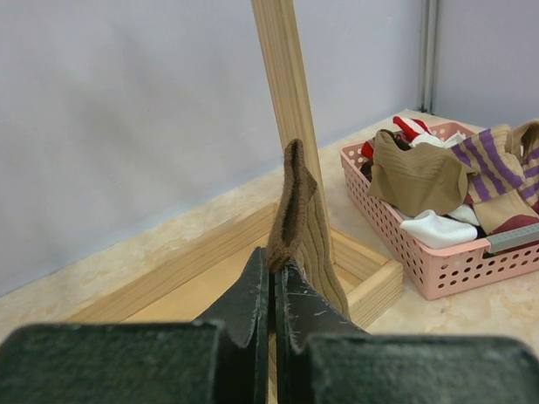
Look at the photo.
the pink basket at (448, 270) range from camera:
40.3 cm
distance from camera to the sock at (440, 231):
37.9 cm
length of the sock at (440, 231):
6.5 cm
